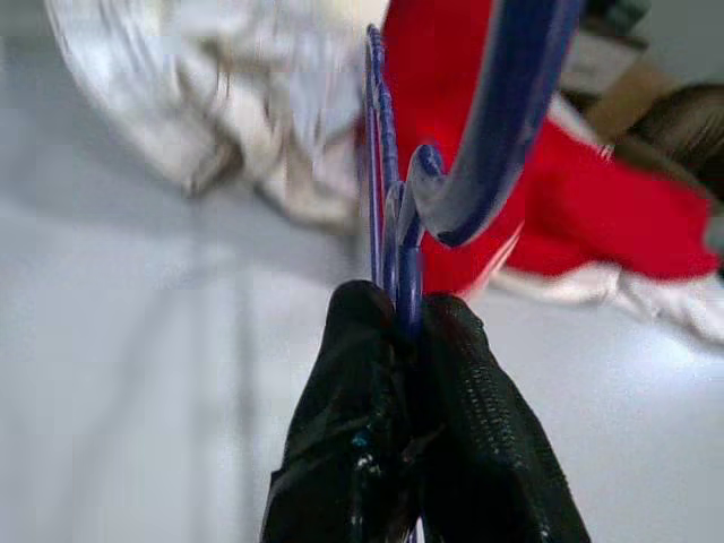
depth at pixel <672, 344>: 38.2 centimeters
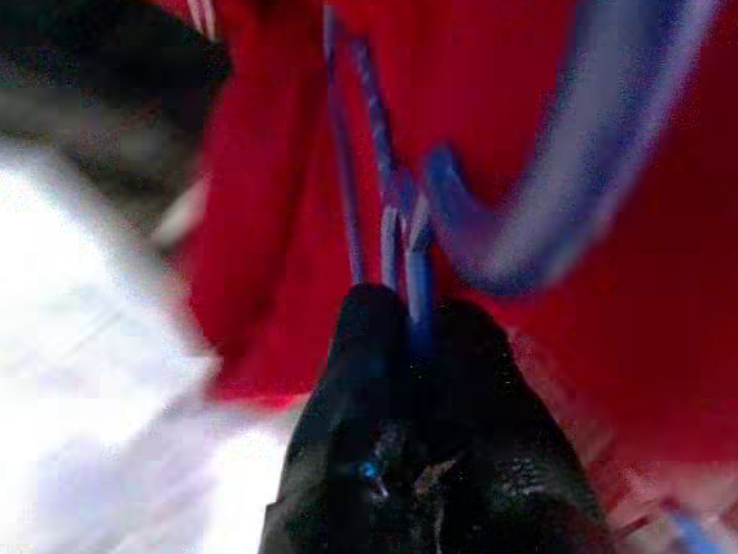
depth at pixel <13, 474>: 36.6 centimeters
